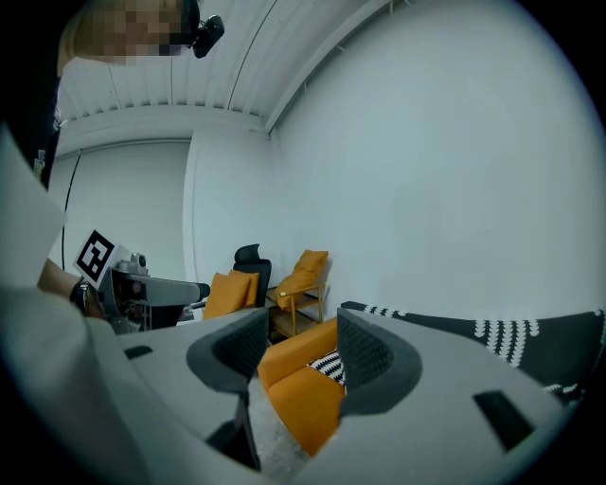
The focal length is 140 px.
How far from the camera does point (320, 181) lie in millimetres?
1089

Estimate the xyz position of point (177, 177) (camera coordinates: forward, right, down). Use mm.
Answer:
(1209, -1379, -694)

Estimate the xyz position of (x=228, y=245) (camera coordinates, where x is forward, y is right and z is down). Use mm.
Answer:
(1306, -718, 54)

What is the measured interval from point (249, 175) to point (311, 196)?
2.695 ft

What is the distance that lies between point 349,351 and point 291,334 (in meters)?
1.01

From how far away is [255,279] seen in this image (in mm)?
1046

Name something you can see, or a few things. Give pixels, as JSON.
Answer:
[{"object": "bare orange sofa", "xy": [309, 397]}]

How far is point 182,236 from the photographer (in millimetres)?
1189

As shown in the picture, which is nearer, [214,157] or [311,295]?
[311,295]

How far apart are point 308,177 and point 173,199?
4.634ft

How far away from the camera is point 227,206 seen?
4.394ft

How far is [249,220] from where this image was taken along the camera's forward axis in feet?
4.73

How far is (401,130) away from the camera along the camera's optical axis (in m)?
0.55

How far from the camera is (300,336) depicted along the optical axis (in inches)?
29.09

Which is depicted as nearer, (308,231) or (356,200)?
(356,200)

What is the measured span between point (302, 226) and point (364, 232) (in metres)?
0.63

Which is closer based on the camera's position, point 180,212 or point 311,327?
point 311,327

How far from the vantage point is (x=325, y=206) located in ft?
3.50
